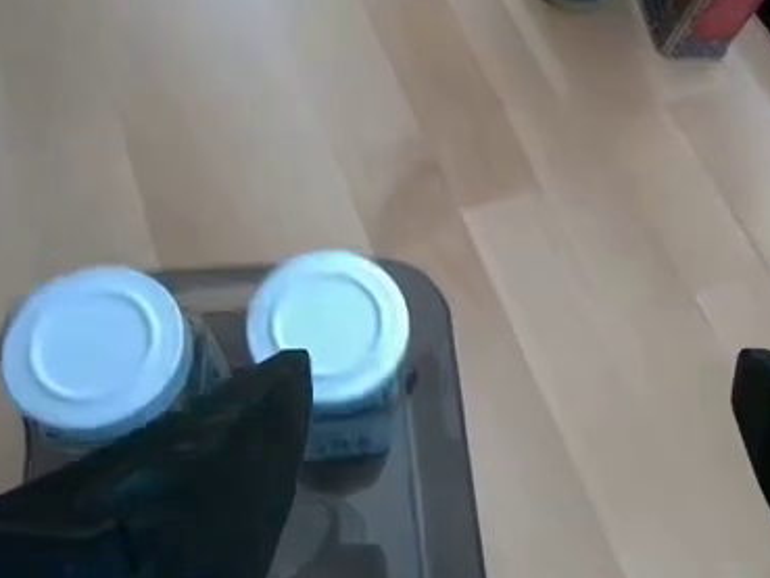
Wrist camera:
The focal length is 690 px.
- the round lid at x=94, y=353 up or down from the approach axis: Down.
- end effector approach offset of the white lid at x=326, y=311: 8.0 centimetres.
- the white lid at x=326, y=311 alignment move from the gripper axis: Left: 4.9 centimetres, down: 2.3 centimetres.
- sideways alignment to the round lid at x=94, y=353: Left: 10.7 centimetres.
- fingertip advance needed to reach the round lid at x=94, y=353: 6.3 centimetres.
